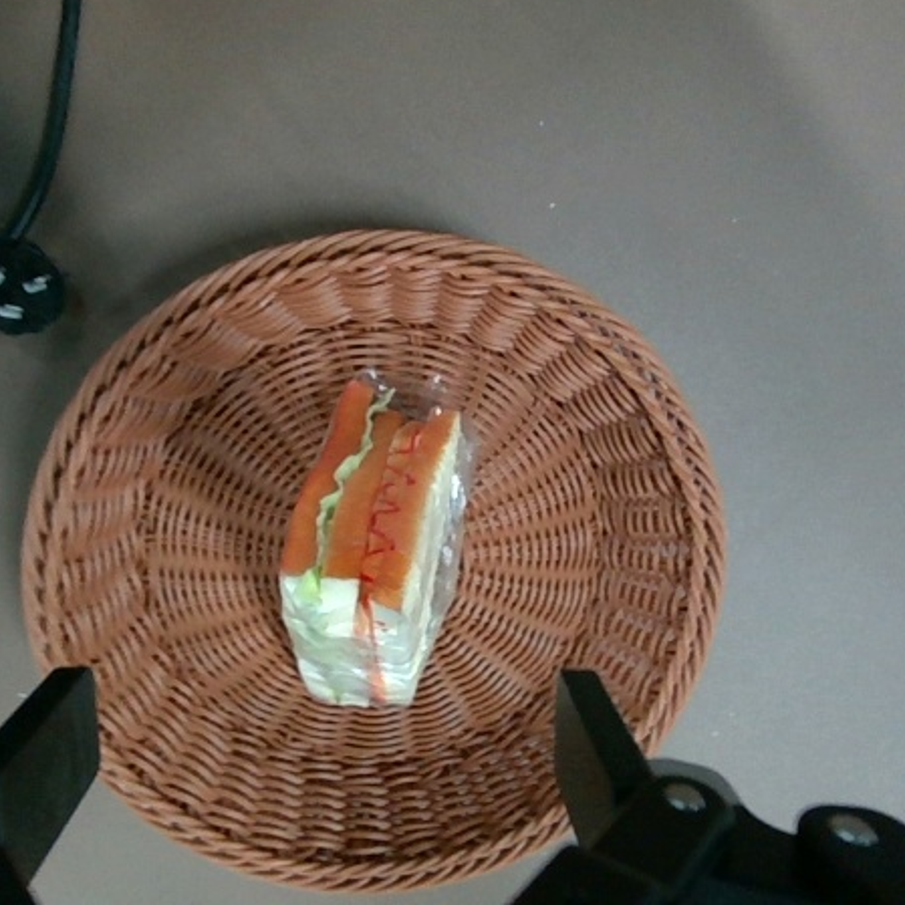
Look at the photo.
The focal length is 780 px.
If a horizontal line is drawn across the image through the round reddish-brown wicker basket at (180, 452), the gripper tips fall below it.
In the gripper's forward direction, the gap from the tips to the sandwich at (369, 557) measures 3.5 in.
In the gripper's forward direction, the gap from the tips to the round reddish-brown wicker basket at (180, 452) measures 7.4 in.
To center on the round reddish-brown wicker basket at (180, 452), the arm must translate left.
